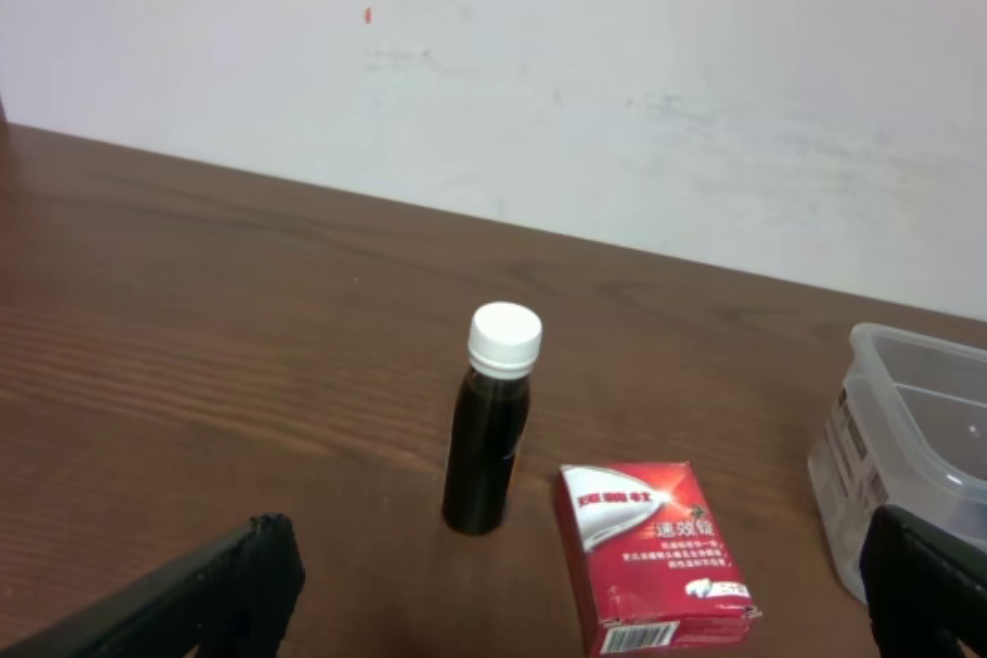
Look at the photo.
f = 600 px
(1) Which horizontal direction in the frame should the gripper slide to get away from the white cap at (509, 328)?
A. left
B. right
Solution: B
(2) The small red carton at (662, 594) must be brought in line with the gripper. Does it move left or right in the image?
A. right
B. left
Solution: B
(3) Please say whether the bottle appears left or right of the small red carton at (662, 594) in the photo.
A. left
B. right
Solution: A
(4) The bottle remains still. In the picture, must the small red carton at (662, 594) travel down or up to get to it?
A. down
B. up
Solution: B
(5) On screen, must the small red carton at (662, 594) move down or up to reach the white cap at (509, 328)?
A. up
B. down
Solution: A
